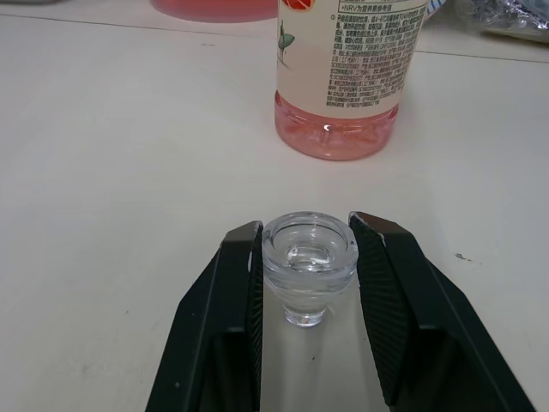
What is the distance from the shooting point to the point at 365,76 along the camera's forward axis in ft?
0.436

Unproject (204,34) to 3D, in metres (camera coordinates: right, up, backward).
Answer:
(-0.053, 0.128, -0.256)

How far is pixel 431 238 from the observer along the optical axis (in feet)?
0.422

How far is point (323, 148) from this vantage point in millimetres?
157

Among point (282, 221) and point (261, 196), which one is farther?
point (261, 196)

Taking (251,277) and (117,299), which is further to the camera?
(117,299)

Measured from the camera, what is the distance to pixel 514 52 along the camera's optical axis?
0.246 metres

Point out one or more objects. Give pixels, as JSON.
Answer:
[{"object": "small clear glass stopper", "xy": [309, 257]}]

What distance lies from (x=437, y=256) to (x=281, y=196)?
64 millimetres

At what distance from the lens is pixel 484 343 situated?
58 millimetres

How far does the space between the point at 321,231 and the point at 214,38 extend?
21.1 centimetres

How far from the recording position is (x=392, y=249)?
0.073 meters

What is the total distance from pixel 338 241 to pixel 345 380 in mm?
39

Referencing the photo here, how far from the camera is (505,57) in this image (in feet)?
0.788

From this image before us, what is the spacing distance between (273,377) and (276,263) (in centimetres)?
3.3

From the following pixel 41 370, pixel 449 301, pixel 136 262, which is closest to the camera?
pixel 449 301

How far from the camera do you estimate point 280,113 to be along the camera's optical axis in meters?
0.160

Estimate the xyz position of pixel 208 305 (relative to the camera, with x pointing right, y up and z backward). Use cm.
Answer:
(-1.3, -1.9, -6.4)
